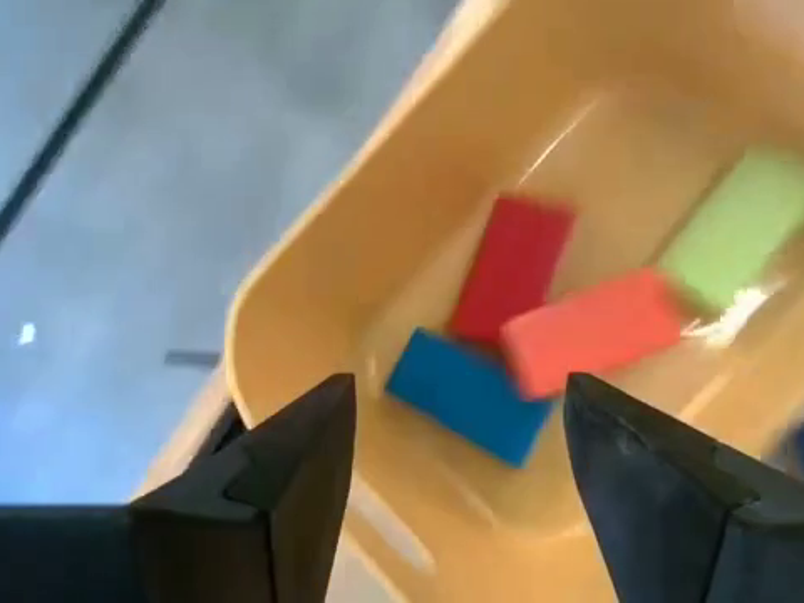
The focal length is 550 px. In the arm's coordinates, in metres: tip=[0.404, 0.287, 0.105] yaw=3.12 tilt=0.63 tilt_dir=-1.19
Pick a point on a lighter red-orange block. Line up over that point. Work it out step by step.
Lighter red-orange block: pixel (597, 329)
Spot straight below the gripper: (513, 414)
Error right in the picture ≈ 0.030 m
Error up in the picture ≈ 0.028 m
Picture right, in the arm's axes = (cos(yaw), sin(yaw)) = (cos(3.12), sin(3.12)) = (-1.000, 0.022)
Picture up, in the arm's axes = (-sin(yaw), cos(yaw)) = (-0.022, -1.000)
Move = error right × picture right + error up × picture up = 0.030 × (-1.000, 0.022) + 0.028 × (-0.022, -1.000) = (-0.031, -0.027) m
Target = tip + move = (0.404, 0.287) + (-0.031, -0.027) = (0.373, 0.260) m
Length of the move = √((-0.031)² + (-0.027)²) = 0.041 m
Lined up before moving (within 0.02 m)? 0.041 ≥ 0.02, so no
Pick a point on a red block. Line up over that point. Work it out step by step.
Red block: pixel (513, 265)
Spot straight below the gripper: (513, 414)
Error right in the picture ≈ 0.002 m
Error up in the picture ≈ 0.054 m
Picture right, in the arm's axes = (cos(yaw), sin(yaw)) = (cos(3.12), sin(3.12)) = (-1.000, 0.022)
Picture up, in the arm's axes = (-sin(yaw), cos(yaw)) = (-0.022, -1.000)
Move = error right × picture right + error up × picture up = 0.002 × (-1.000, 0.022) + 0.054 × (-0.022, -1.000) = (-0.003, -0.054) m
Target = tip + move = (0.404, 0.287) + (-0.003, -0.054) = (0.401, 0.233) m
Length of the move = √((-0.003)² + (-0.054)²) = 0.054 m
Lined up before moving (within 0.02 m)? 0.054 ≥ 0.02, so no
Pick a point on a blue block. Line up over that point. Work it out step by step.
Blue block: pixel (466, 394)
Spot straight below the gripper: (513, 414)
Error right in the picture ≈ -0.017 m
Error up in the picture ≈ 0.007 m
Picture right, in the arm's axes = (cos(yaw), sin(yaw)) = (cos(3.12), sin(3.12)) = (-1.000, 0.022)
Picture up, in the arm's axes = (-sin(yaw), cos(yaw)) = (-0.022, -1.000)
Move = error right × picture right + error up × picture up = -0.017 × (-1.000, 0.022) + 0.007 × (-0.022, -1.000) = (0.017, -0.007) m
Target = tip + move = (0.404, 0.287) + (0.017, -0.007) = (0.421, 0.280) m
Length of the move = √(0.017² + (-0.007)²) = 0.018 m
Lined up before moving (within 0.02 m)? 0.018 < 0.02, so yes
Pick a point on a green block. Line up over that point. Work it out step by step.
Green block: pixel (744, 225)
Spot straight below the gripper: (513, 414)
Error right in the picture ≈ 0.083 m
Error up in the picture ≈ 0.064 m
Picture right, in the arm's axes = (cos(yaw), sin(yaw)) = (cos(3.12), sin(3.12)) = (-1.000, 0.022)
Picture up, in the arm's axes = (-sin(yaw), cos(yaw)) = (-0.022, -1.000)
Move = error right × picture right + error up × picture up = 0.083 × (-1.000, 0.022) + 0.064 × (-0.022, -1.000) = (-0.084, -0.062) m
Target = tip + move = (0.404, 0.287) + (-0.084, -0.062) = (0.320, 0.225) m
Length of the move = √((-0.084)² + (-0.062)²) = 0.104 m
Lined up before moving (within 0.02 m)? 0.104 ≥ 0.02, so no
